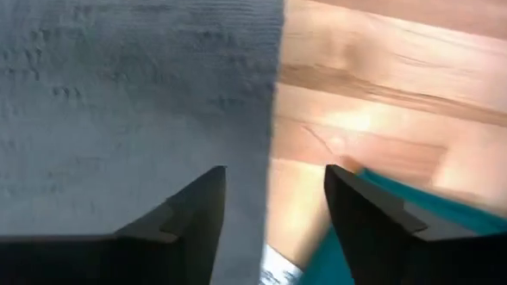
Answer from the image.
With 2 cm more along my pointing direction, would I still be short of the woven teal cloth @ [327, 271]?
Yes
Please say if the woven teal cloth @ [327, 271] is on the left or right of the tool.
right
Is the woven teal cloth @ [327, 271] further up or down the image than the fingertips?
Down
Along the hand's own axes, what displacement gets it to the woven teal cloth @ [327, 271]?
Right by 4.0 cm / down by 9.9 cm / forward by 4.6 cm
